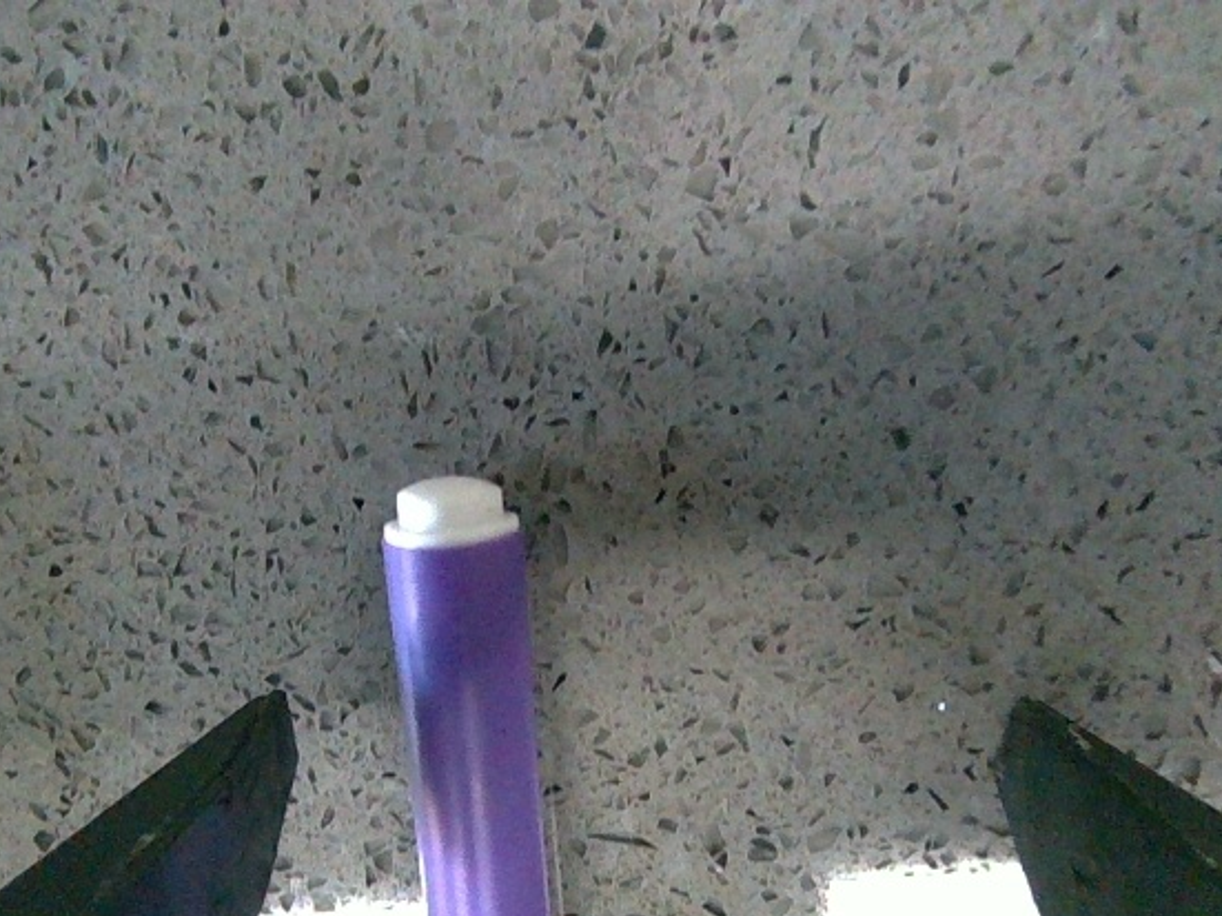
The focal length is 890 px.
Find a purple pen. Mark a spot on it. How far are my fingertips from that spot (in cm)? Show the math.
Where the fingertips would meet: at (637, 731), depth ≈ 10.2 cm
Purple pen: at (455, 560), depth ≈ 9.3 cm
Ahead = object depth − fingertip depth = 9.3 − 10.2 = -0.9 cm
Right of the fingertips ≈ -2.0 cm
Down from the fingertips ≈ -2.0 cm
Total distance = √(ahead² + right² + down²) = √((-0.9)² + (-2.0)² + (-2.0)²) = 3.0 cm
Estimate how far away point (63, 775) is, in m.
0.115
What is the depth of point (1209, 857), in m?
0.074
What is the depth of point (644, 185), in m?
0.096
